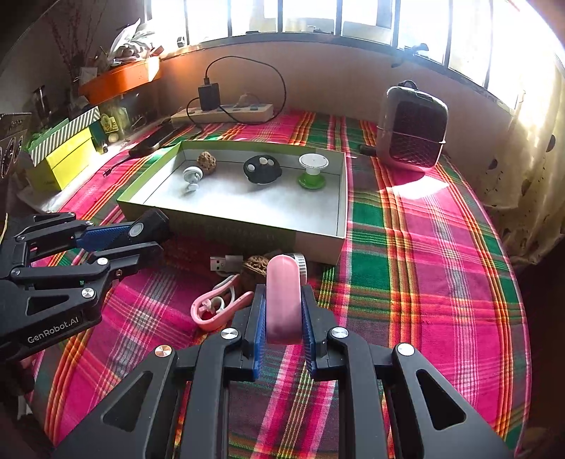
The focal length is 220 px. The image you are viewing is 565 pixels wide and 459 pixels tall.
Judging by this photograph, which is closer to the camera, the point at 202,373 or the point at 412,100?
the point at 202,373

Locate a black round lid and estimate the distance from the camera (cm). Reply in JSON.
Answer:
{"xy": [261, 169], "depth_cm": 24.9}

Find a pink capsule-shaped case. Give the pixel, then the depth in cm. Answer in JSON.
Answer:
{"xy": [284, 299], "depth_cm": 10.7}

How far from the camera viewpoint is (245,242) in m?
0.186

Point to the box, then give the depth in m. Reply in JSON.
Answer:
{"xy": [317, 244], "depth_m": 0.168}

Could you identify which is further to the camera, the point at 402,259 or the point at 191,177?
the point at 191,177

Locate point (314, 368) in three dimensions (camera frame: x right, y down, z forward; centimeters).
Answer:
(1.2, 4.7, 6.7)

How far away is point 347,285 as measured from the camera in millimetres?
170

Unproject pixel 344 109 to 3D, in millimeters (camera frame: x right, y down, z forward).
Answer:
(159, -323, 465)

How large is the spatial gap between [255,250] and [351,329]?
106 mm

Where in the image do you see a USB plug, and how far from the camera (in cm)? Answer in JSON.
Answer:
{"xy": [226, 263], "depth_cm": 16.6}

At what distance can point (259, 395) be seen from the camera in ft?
0.375

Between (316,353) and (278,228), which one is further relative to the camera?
(278,228)

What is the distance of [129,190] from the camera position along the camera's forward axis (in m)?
0.208

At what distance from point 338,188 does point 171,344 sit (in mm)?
241

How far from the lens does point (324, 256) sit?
0.176m

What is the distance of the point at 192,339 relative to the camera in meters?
0.139

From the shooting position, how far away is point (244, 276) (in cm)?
15.6

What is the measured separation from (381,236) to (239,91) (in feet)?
1.745

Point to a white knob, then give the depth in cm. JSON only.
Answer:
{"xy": [192, 176], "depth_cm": 24.8}

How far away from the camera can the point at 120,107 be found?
0.389 m

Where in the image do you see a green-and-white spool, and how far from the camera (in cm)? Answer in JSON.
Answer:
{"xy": [311, 169], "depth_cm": 23.7}

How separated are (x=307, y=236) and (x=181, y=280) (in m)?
0.113
